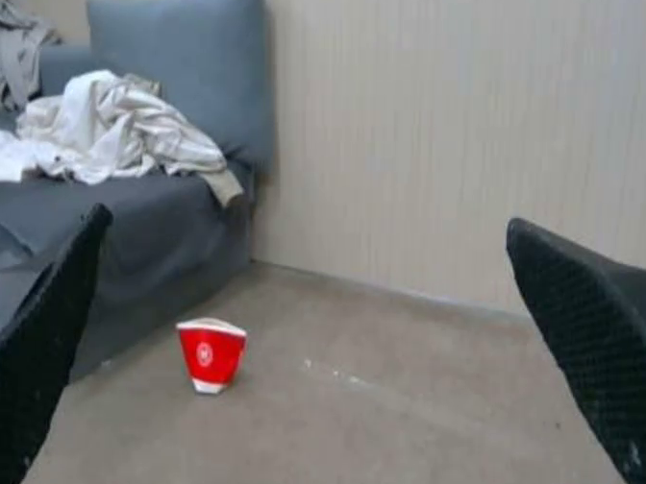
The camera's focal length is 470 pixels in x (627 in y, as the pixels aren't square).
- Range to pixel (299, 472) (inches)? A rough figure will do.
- Roughly 31in.
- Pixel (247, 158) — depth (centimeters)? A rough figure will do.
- Roughly 139cm.
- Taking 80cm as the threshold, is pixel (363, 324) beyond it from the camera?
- Yes.
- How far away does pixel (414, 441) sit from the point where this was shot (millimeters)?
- Roughly 876mm.
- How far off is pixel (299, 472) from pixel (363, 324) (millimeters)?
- Roughly 490mm.
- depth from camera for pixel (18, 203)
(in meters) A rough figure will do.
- Roughly 0.97m.
